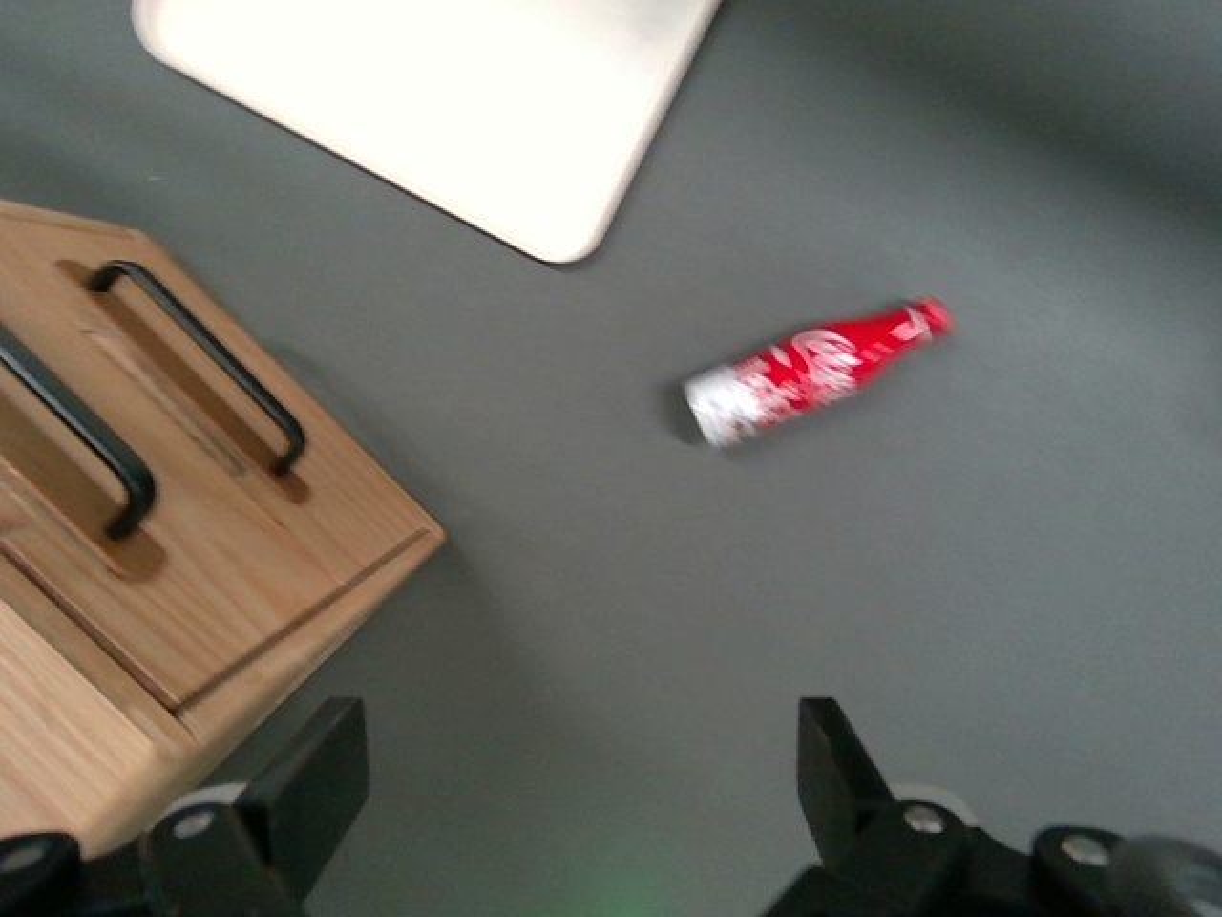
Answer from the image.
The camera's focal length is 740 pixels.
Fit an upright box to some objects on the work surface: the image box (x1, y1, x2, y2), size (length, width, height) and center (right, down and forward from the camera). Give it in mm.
1. red soda bottle: [684, 298, 953, 447], [191, 54, 51], [151, -69, 539] mm

